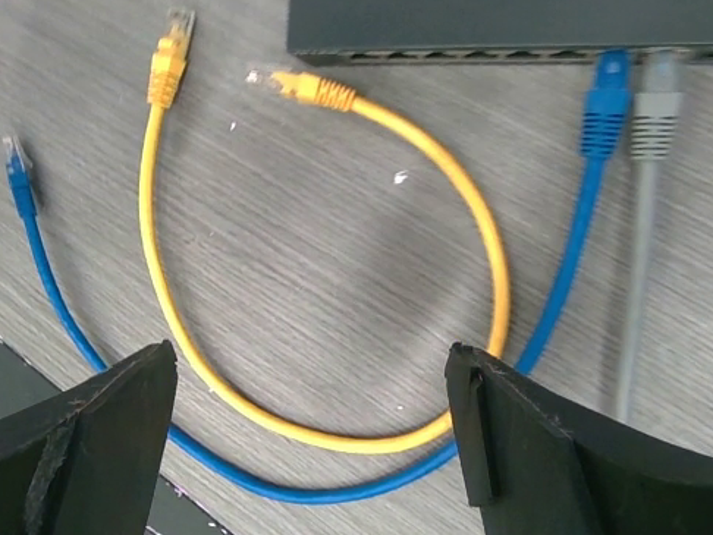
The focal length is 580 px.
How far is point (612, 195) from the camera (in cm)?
20.6
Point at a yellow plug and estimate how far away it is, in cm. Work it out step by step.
Pixel: (167, 65)
Opposite edges: (155, 104), (186, 9)
Span in the image = sqrt((186 - 155)**2 + (104 - 9)**2) = 100 px
Actual span ~ 4.6 cm
Distance = focal length * actual span / span in the image = 580 * 4.6 / 100 = 26.7 cm
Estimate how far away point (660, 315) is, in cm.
20.5
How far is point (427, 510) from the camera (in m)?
0.25
